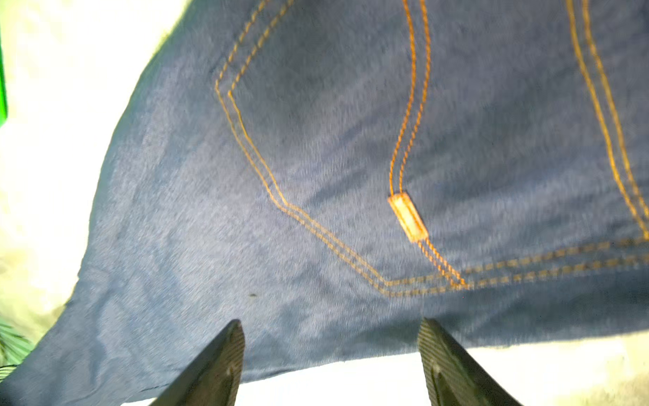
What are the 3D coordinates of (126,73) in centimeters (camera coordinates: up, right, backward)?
(8.3, -13.6, -16.4)

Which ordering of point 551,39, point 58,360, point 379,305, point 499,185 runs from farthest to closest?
point 58,360 > point 379,305 > point 499,185 > point 551,39

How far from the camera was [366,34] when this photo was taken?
105 mm

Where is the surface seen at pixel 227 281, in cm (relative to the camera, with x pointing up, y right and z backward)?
(-6.7, -8.8, -21.9)

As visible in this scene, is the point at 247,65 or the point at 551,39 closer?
the point at 551,39

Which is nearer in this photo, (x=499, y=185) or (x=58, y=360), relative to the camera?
(x=499, y=185)

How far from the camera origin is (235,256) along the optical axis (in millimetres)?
200

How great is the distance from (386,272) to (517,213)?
78 millimetres

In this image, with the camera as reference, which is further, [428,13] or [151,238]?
[151,238]

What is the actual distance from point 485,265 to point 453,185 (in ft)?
0.17

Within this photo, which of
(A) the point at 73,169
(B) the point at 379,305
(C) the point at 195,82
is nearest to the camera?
(C) the point at 195,82

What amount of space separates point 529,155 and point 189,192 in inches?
8.44

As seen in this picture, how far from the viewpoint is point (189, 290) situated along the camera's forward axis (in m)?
0.25

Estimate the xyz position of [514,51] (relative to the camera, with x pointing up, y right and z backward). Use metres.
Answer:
(0.057, 0.076, -0.091)

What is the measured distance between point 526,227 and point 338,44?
0.409 ft

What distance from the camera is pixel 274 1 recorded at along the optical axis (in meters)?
0.11

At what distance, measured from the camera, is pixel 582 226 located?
10.7 cm

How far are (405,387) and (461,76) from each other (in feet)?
0.73

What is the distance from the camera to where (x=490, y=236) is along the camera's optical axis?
12.6 centimetres

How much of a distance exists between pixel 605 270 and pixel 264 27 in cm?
20.2

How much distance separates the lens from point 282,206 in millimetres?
161

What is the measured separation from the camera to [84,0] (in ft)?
0.50

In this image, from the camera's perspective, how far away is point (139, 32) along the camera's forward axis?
0.482ft
